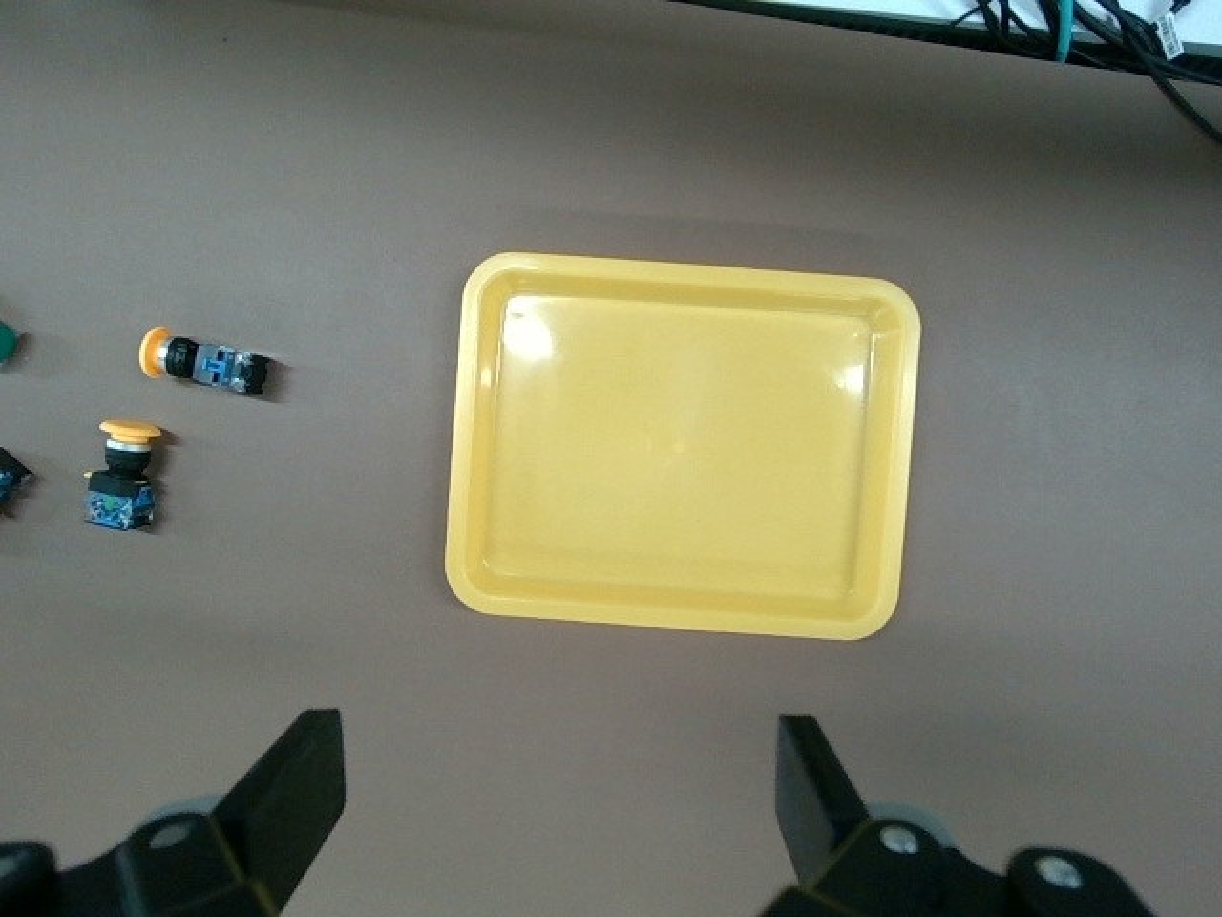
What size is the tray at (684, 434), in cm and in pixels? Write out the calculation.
Actual span ≈ 33.3 cm
Edges: (455, 429), (908, 462)
Span in pixels = √((908 − 455)² + (462 − 429)²) = 454 px
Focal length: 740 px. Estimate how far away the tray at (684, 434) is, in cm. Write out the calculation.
Depth = focal length × actual span ÷ span in pixels = 740 × 33.3 ÷ 454 = 54.3 cm
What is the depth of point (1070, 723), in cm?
56.4
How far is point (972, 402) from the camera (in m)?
0.560
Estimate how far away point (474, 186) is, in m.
0.560
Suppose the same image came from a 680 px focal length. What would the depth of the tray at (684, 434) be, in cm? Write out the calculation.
Depth = focal length × actual span ÷ span in pixels = 680 × 33.3 ÷ 454 = 49.9 cm
